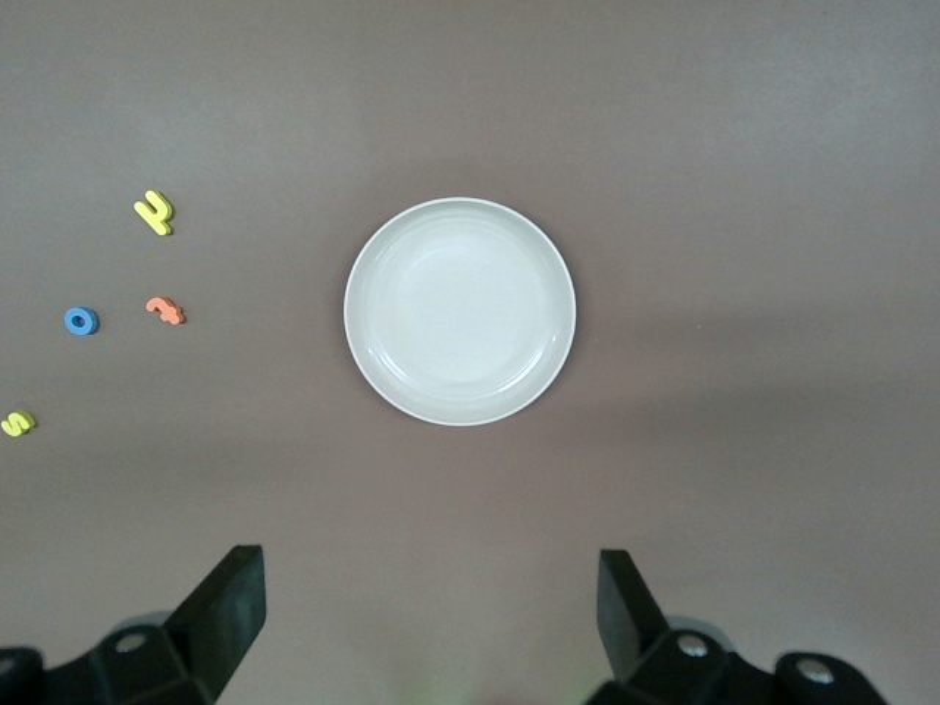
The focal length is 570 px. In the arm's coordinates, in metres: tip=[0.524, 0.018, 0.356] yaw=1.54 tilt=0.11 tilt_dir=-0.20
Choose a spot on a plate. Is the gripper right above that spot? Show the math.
Plate: pixel (458, 312)
Spot straight below the gripper: (464, 333)
Offset right in the picture ≈ -0.005 m
Offset up in the picture ≈ 0.020 m
Picture right, in the arm's axes = (cos(yaw), sin(yaw)) = (cos(1.54), sin(1.54)) = (0.031, 1.000)
Picture up, in the arm's axes = (-sin(yaw), cos(yaw)) = (-1.000, 0.031)
Move = offset right × picture right + offset up × picture up = -0.005 × (0.031, 1.000) + 0.020 × (-1.000, 0.031) = (-0.020, -0.004) m
New position = tip + move = (0.524, 0.018) + (-0.020, -0.004) = (0.504, 0.014) m
Distance to move = √((-0.020)² + (-0.004)²) = 0.02040 m
Lined up (within 0.02 m)? 0.02040 ≥ 0.02, so no
